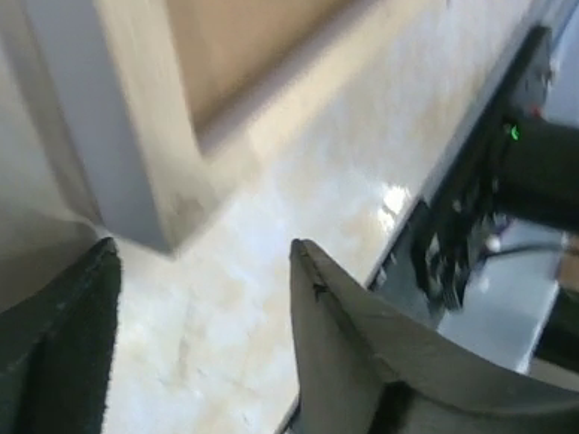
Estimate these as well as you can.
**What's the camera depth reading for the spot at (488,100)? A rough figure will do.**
16 in

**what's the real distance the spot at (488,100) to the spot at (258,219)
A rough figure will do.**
9 in

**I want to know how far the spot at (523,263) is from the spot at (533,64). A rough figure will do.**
10 in

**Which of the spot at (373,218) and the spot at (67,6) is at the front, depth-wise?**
the spot at (67,6)

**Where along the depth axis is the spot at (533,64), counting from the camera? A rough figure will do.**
17 in

